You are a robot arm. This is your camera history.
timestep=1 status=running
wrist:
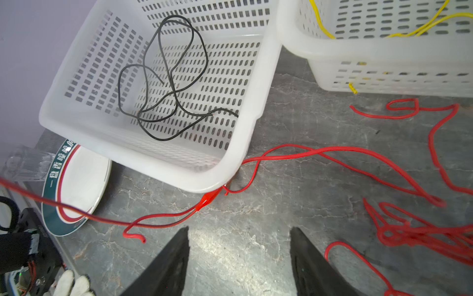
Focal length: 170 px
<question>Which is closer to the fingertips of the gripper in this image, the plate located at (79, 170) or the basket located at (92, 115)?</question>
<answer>the basket</answer>
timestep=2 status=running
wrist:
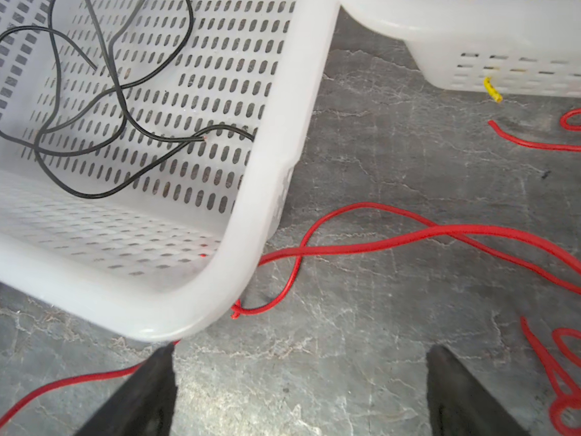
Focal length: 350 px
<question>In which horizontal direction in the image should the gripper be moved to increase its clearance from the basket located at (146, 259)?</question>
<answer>right</answer>
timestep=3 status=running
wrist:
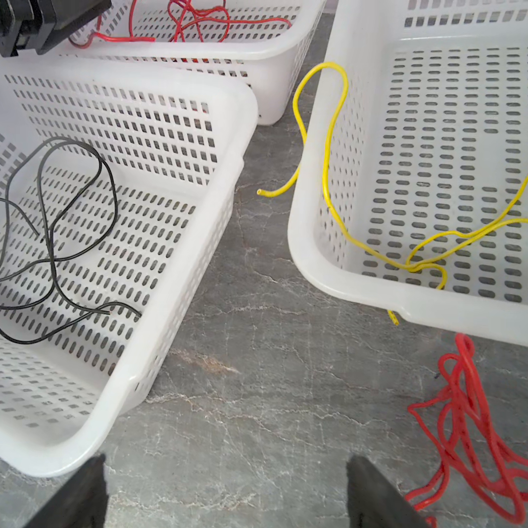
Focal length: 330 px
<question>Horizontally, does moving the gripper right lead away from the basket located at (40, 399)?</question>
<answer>yes</answer>
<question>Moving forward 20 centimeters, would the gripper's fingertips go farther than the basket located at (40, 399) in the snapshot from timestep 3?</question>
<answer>yes</answer>
